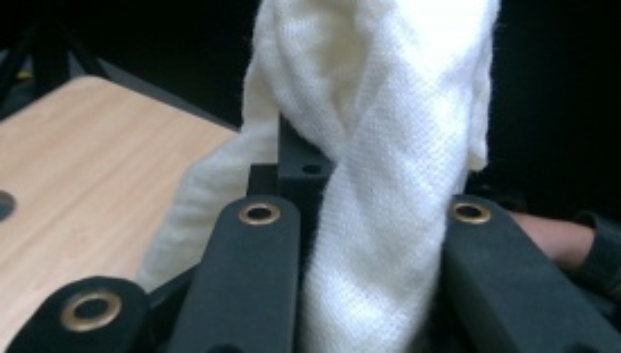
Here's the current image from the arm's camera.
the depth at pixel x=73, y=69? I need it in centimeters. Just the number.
154.4
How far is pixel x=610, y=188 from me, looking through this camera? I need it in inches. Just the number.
31.6
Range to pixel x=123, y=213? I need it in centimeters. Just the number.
49.2
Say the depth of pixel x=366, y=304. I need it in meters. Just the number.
0.074
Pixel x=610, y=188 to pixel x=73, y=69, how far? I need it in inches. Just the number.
59.1
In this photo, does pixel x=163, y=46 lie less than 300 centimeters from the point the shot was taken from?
Yep.
